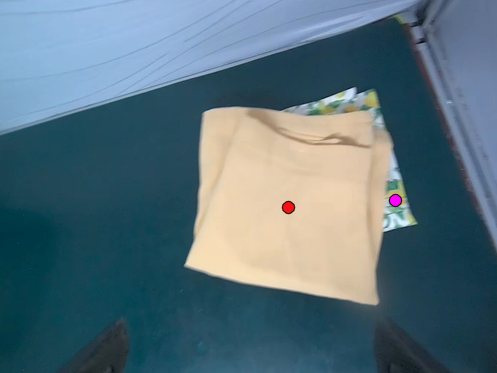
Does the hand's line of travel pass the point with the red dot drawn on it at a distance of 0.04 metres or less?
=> No
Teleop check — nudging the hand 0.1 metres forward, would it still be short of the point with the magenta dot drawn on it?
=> Yes
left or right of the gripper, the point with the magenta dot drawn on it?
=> Right
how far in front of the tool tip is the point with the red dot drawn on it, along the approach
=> About 0.211 metres
